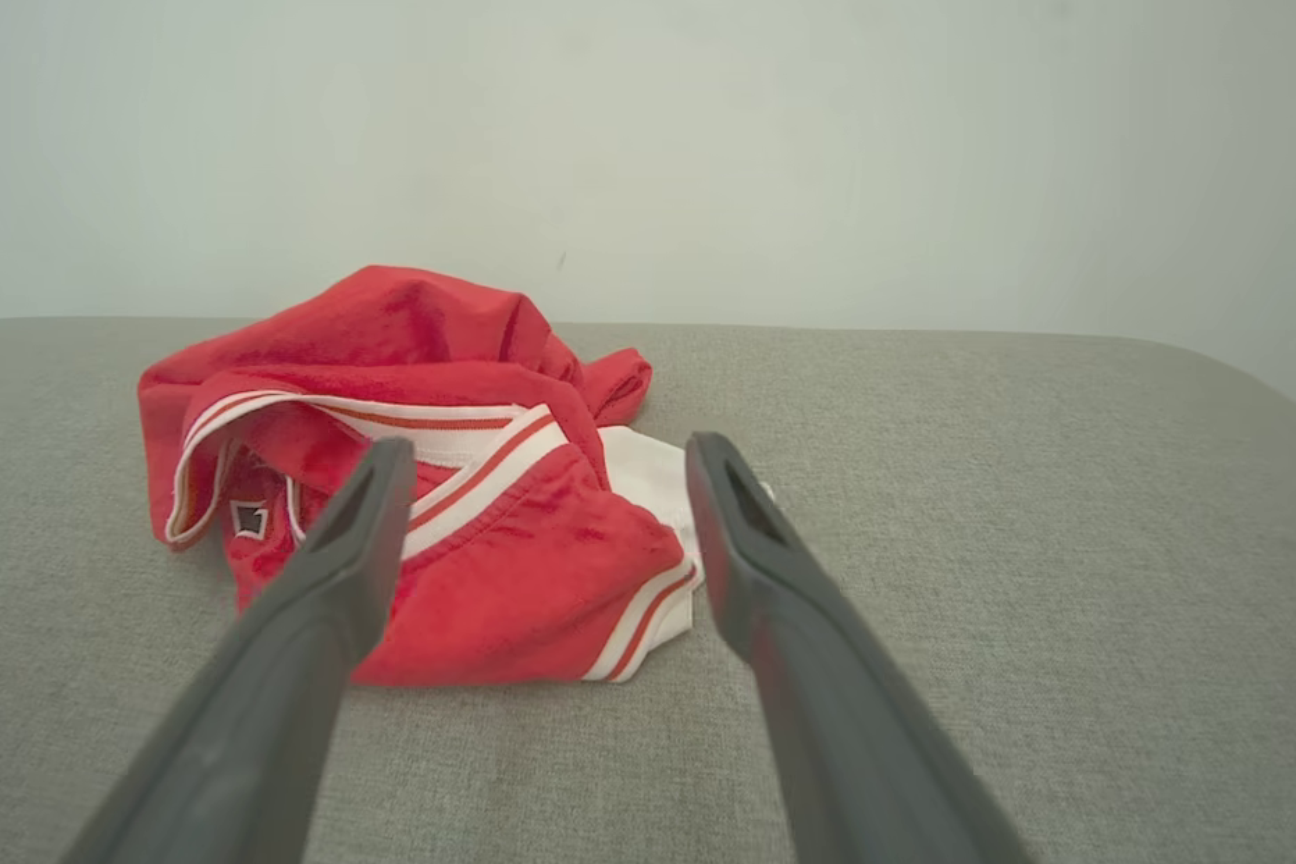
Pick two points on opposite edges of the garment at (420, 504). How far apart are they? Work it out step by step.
Physical size ≈ 14.3 cm
Edges: (414, 270), (425, 683)
Size in pixels = √((425 - 414)² + (683 - 270)²) = 413 px
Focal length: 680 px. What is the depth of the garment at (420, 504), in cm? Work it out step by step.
Distance = focal length × physical size / size in pixels = 680 × 14.3 / 413 = 23.5 cm
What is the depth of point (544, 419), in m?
0.239
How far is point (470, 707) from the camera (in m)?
0.225
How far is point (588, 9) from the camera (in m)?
0.555
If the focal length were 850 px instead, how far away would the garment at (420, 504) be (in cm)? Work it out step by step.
Distance = focal length × physical size / size in pixels = 850 × 14.3 / 413 = 29.4 cm
